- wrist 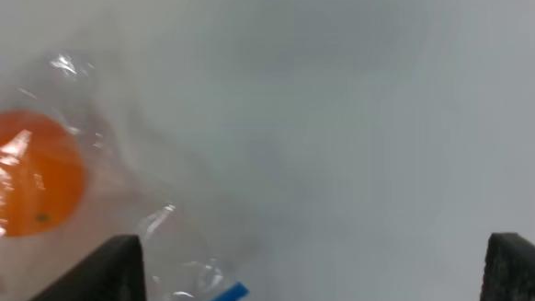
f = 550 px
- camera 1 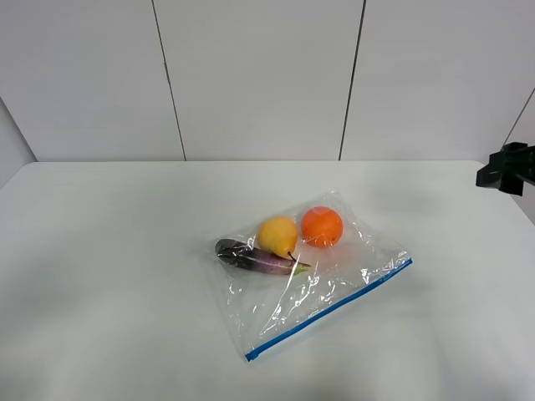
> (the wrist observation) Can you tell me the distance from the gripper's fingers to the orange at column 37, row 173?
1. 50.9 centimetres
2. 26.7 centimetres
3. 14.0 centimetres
2
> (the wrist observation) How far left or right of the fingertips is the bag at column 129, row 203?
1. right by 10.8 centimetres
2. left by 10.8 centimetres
2
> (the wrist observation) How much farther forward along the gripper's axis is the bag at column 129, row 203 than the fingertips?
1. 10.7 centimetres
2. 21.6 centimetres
2
